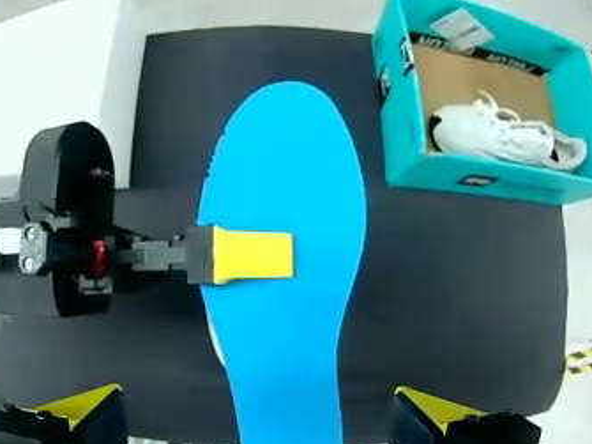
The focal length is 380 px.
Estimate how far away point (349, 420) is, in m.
0.535
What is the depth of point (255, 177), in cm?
19.4
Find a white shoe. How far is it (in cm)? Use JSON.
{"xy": [483, 128], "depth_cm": 48.2}
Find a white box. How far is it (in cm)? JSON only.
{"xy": [55, 66], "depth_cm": 43.6}
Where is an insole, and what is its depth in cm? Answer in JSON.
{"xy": [283, 172], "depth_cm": 19.4}
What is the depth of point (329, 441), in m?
0.197
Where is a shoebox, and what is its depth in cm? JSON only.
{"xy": [440, 55], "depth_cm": 55.7}
